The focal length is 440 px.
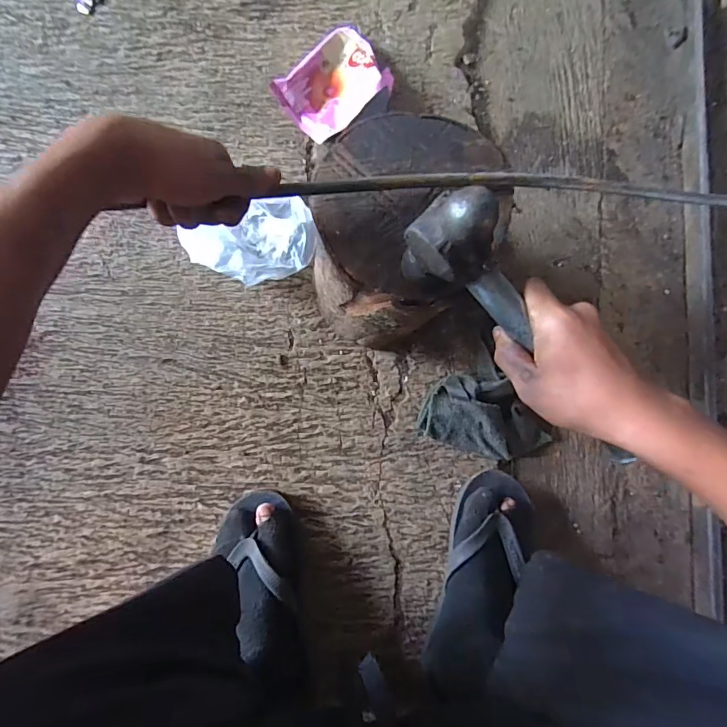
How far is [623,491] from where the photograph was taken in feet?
1.978

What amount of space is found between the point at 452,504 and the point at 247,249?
1.426 feet

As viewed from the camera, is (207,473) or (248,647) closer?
(248,647)

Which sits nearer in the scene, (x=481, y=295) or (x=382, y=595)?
(x=481, y=295)

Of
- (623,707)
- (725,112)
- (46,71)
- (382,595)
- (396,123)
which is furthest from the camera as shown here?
(725,112)

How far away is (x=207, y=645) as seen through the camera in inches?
13.40

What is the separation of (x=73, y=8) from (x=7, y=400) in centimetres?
57.3

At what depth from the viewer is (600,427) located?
0.285m

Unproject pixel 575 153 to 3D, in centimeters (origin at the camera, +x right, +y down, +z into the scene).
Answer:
(31.9, -31.7, 65.5)

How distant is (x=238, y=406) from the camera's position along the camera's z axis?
58.2cm

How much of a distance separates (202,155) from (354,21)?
500 mm

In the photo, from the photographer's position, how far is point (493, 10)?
684 mm

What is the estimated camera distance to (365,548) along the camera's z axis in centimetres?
55.9

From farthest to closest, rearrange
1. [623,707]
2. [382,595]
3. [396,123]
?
[382,595] → [396,123] → [623,707]

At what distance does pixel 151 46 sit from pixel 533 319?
69.1cm

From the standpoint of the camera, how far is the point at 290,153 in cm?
62.5

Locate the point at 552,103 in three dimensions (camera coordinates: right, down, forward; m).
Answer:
(0.287, -0.397, 0.663)

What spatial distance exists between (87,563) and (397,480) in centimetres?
40.9

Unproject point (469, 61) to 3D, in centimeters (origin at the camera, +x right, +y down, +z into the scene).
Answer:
(16.2, -46.2, 66.5)

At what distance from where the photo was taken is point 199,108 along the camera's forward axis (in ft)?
2.053

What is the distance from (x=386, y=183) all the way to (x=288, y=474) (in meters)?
0.375

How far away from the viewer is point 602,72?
2.221 feet

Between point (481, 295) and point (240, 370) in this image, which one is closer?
point (481, 295)
